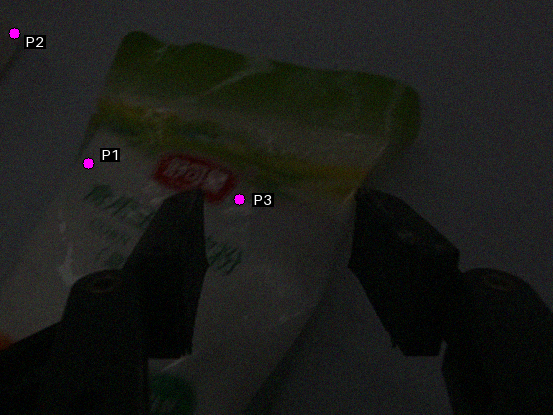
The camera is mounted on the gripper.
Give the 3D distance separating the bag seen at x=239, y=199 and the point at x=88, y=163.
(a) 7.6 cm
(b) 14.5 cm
(a)
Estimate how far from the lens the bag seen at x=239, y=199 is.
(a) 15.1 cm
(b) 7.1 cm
(a)
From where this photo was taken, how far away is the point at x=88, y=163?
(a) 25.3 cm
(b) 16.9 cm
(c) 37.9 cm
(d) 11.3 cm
(b)
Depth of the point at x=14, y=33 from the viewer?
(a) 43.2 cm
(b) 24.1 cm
(b)
